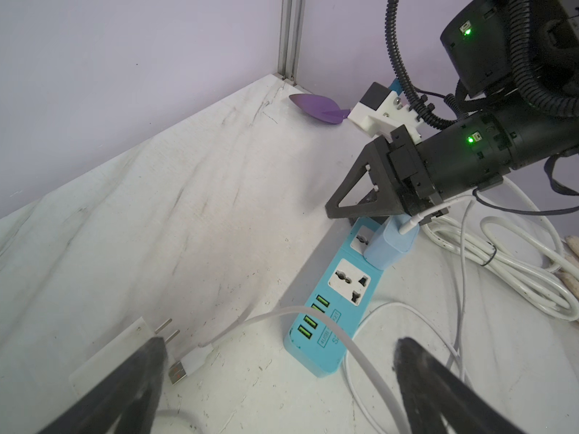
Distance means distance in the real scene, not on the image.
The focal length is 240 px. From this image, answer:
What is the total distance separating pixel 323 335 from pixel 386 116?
22.0 centimetres

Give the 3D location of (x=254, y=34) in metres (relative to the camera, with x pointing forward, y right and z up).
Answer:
(0.440, -0.063, 0.313)

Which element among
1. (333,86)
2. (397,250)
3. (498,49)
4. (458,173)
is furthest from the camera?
(333,86)

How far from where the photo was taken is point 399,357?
0.099 m

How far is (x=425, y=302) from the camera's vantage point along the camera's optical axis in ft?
0.920

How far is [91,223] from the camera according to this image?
0.283 metres

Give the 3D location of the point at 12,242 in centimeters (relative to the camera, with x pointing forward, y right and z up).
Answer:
(26.0, -30.2, -2.6)

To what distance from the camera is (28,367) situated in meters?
0.204

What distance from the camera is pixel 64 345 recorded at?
216 mm

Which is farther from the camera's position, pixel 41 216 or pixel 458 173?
pixel 41 216

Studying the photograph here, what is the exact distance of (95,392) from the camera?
0.208 feet

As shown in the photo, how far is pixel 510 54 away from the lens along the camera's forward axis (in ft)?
0.553

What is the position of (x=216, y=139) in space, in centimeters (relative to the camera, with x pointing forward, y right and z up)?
(38.6, -11.7, 11.6)

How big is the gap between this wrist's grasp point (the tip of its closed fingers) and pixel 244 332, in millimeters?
162

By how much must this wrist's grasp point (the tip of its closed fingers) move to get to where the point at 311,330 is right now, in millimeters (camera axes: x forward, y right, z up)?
(127, 21, -47)

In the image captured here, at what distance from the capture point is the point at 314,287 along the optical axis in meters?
0.275

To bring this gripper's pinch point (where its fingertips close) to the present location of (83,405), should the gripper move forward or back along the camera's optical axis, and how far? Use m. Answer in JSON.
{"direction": "back", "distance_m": 0.036}

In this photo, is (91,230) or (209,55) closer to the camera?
(91,230)

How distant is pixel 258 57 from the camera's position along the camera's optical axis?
473 millimetres

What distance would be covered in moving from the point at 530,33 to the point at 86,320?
1.360 ft

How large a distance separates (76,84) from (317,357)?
37.3 centimetres

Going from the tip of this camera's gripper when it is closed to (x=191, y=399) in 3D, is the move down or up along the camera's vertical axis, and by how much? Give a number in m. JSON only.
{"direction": "down", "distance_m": 0.096}

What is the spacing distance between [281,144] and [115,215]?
0.821ft

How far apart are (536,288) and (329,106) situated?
38.7 centimetres

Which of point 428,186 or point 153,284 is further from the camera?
point 153,284

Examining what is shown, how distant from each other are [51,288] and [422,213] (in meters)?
0.368

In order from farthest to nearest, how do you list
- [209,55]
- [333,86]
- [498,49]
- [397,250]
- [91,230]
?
[333,86] > [209,55] > [91,230] > [397,250] > [498,49]
